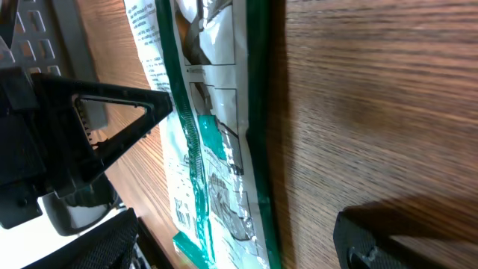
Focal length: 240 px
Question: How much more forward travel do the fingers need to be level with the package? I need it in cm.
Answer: Close to 4.1 cm.

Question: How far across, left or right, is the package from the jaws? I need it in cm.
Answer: Probably 1.5 cm left.

